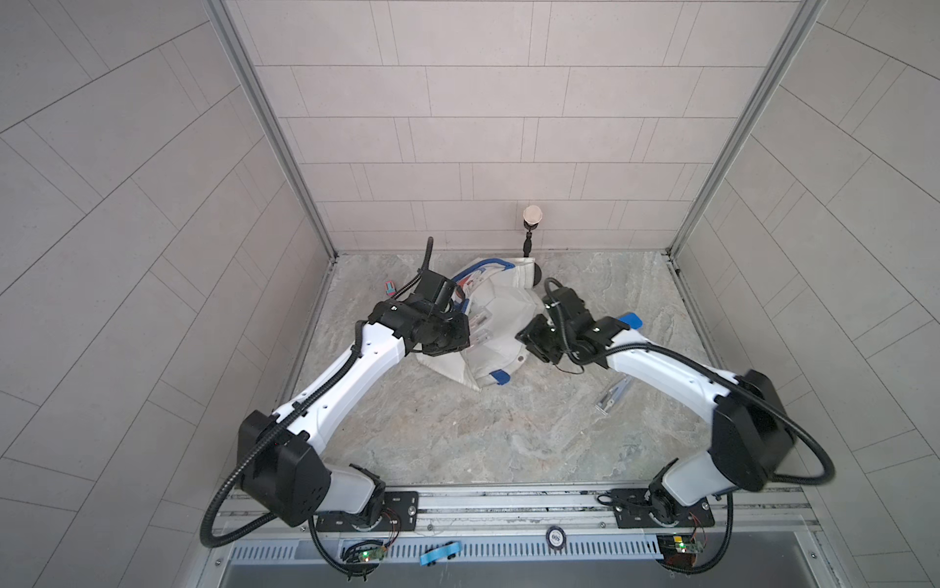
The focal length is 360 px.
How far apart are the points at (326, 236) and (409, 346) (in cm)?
80.1
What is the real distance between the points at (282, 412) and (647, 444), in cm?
76.6
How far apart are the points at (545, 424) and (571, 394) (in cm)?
10.5
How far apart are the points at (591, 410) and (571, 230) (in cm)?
58.3
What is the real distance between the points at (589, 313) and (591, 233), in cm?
60.6
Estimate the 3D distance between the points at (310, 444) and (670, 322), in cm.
97.2
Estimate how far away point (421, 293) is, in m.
0.61
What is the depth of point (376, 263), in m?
1.19
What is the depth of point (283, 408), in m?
0.43
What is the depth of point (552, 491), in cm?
77.4
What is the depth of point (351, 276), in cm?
115.1
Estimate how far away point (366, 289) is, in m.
1.11
